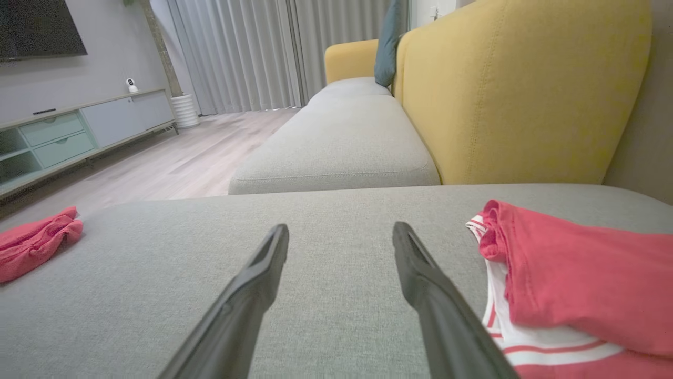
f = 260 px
> depth from camera for the spot at <596, 77>
Report lengths in meters.
0.42 m
> What's the range from the camera to the spot at <98, 86>, in meters?
2.34 m
> What depth would a depth sensor at the camera report for the spot at <338, 28>, in meters?
3.19 m
> how far away is the spot at <206, 133> from the camera in this shot
Report lengths in meters.
2.80 m
